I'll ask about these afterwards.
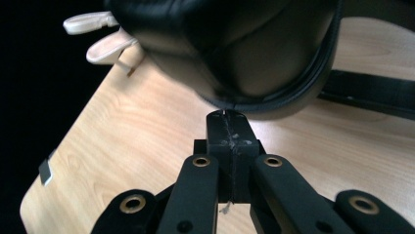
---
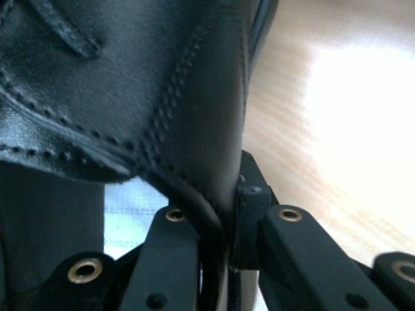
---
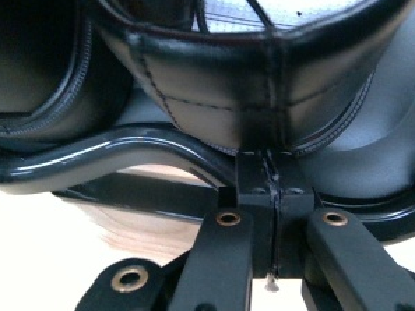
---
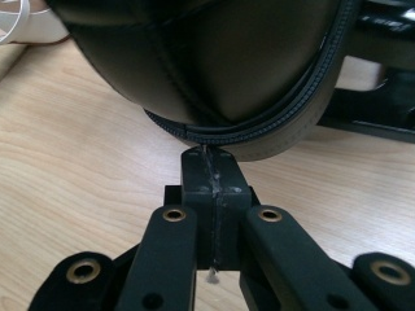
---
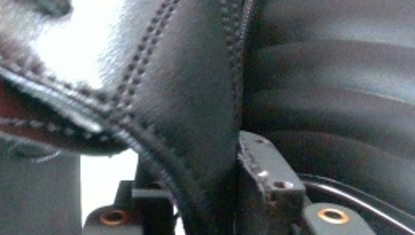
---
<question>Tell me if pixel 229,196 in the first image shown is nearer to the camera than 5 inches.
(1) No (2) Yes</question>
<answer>2</answer>
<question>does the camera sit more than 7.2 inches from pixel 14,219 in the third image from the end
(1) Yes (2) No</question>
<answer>1</answer>
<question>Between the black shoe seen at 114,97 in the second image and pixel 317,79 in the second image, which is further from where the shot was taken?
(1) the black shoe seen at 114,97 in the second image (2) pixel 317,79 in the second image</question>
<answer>2</answer>
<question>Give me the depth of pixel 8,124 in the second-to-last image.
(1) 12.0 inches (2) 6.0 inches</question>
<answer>1</answer>
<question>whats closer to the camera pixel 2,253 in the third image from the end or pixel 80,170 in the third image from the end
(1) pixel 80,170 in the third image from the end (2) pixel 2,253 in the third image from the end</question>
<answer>1</answer>
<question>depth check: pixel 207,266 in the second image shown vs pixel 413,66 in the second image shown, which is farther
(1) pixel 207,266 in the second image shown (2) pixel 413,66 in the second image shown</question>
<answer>2</answer>
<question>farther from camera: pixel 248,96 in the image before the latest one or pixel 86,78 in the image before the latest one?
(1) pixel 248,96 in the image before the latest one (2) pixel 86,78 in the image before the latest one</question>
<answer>2</answer>
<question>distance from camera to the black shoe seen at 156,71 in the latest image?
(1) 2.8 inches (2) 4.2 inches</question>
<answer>1</answer>
